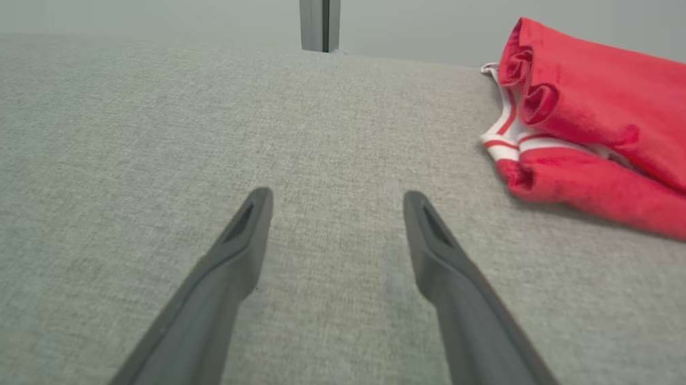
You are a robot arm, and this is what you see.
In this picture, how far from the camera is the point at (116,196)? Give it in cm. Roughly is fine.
13
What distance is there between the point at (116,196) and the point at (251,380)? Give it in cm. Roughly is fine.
9
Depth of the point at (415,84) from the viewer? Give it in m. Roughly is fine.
0.23
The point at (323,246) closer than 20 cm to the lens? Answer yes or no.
yes
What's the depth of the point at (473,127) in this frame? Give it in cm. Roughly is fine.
18
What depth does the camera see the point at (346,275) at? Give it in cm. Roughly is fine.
11
